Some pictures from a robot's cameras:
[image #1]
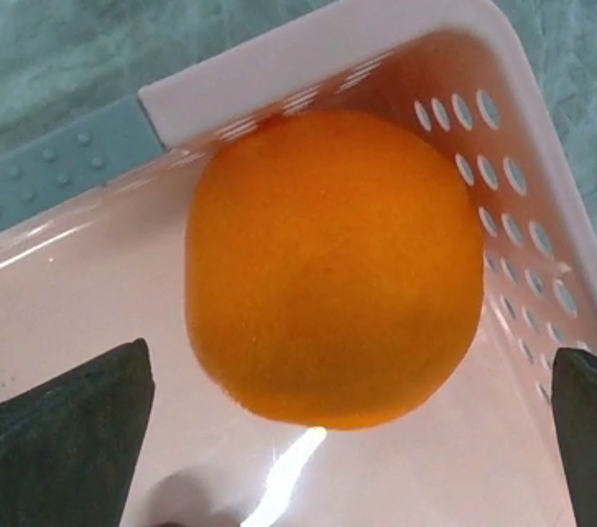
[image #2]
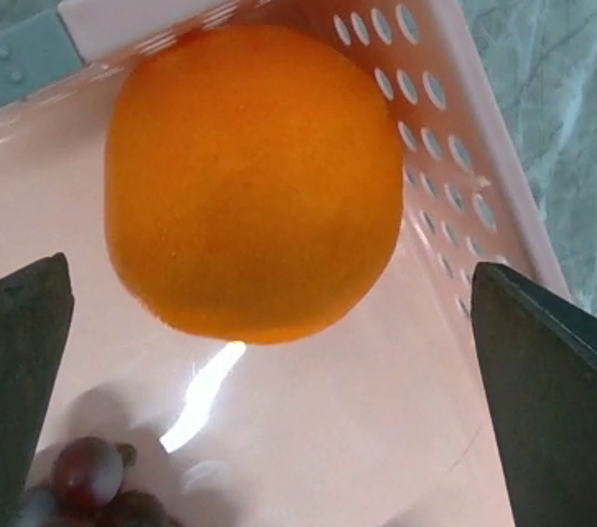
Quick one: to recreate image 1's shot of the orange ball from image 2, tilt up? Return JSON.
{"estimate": "yes"}
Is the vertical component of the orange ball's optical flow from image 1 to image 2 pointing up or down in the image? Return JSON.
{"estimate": "up"}
